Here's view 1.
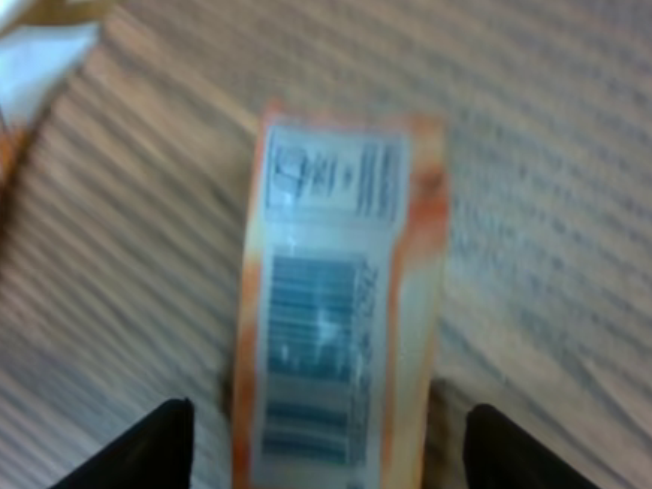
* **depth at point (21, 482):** 111 mm
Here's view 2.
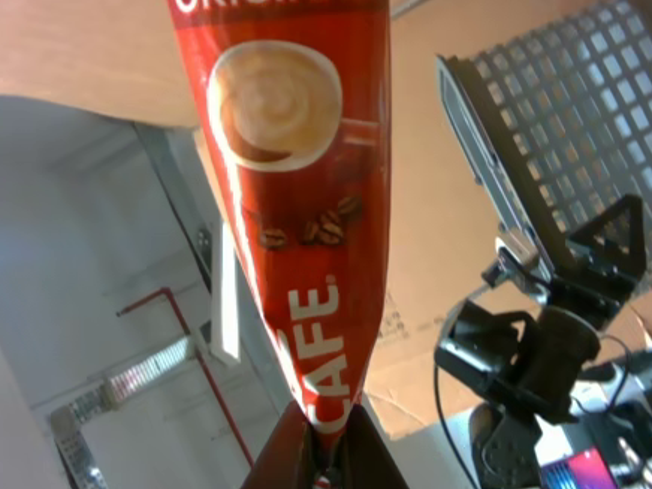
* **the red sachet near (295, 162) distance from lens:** 64 mm
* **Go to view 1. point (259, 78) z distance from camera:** 112 mm
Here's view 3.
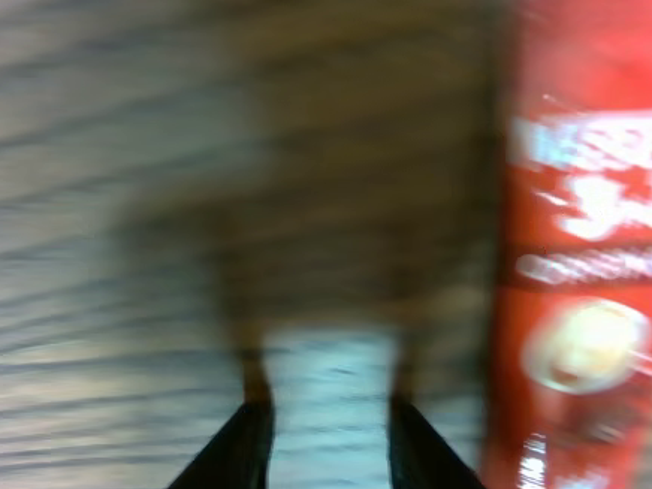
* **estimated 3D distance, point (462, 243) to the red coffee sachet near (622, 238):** 23 mm
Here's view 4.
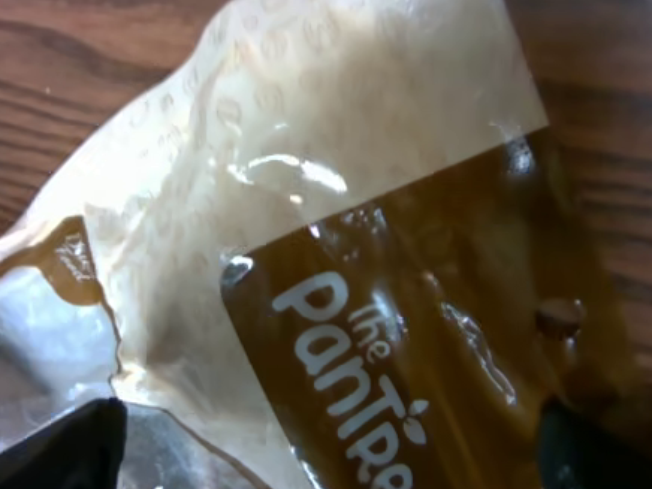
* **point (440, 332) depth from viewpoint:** 89 mm
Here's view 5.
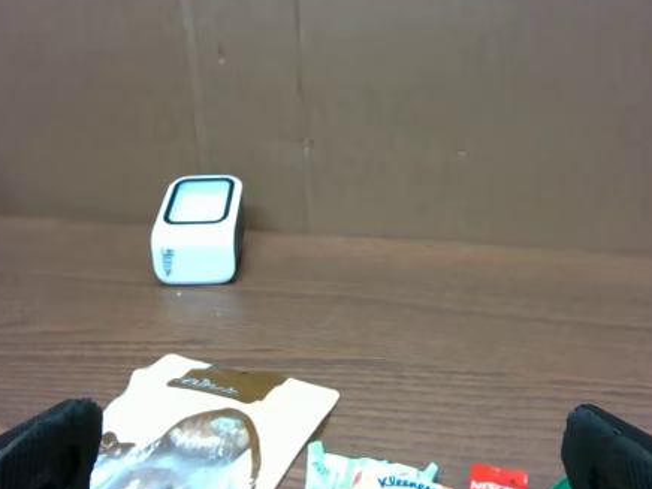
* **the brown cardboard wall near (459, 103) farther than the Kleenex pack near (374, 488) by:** 280 mm
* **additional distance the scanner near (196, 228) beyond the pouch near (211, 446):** 195 mm
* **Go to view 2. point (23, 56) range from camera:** 613 mm
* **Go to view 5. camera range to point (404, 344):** 422 mm
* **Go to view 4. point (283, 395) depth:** 95 mm
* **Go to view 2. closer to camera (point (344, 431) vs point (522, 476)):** Point (344, 431)
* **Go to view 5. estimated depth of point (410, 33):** 529 mm
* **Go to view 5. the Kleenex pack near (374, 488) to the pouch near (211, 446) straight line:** 119 mm
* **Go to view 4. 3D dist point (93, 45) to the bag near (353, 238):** 78 mm
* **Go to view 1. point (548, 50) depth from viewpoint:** 111 mm
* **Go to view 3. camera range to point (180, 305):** 83 mm
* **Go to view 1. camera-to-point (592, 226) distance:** 110 mm
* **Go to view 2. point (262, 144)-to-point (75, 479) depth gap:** 2046 mm
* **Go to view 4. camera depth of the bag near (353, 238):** 86 mm
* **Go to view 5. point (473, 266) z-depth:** 548 mm
